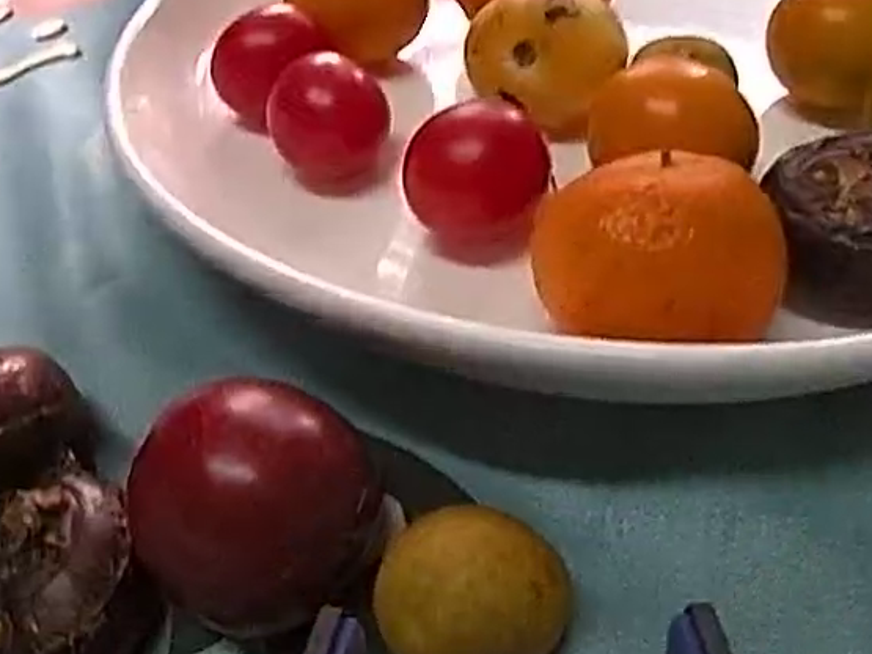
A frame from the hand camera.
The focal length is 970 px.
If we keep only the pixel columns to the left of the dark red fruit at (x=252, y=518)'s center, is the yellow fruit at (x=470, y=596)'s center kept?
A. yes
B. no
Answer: B.
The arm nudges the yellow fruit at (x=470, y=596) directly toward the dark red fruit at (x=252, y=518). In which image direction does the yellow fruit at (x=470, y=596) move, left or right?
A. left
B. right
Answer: A.
